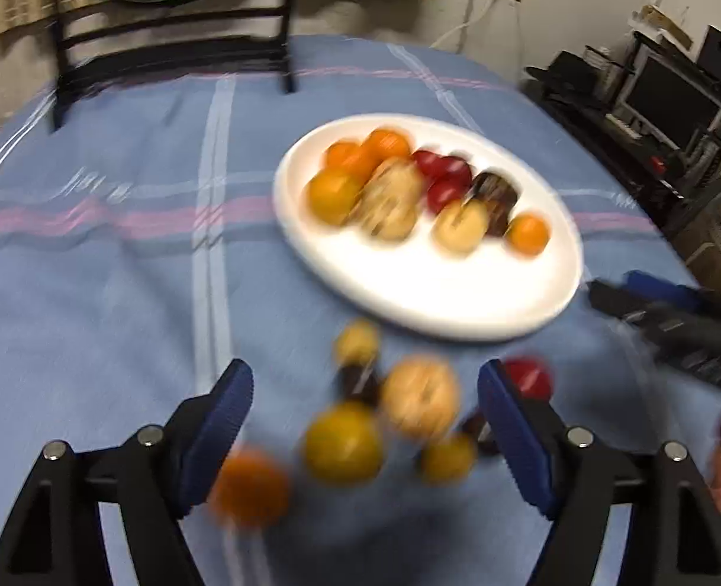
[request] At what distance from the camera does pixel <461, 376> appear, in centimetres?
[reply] About 21.5 cm.
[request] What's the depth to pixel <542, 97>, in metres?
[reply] About 1.089 m.
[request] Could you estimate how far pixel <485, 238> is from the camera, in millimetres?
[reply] About 295 mm.
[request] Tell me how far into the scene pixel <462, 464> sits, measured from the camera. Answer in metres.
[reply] About 0.163 m.
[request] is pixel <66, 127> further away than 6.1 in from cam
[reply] Yep.
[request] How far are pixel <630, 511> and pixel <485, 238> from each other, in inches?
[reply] About 9.9 in.
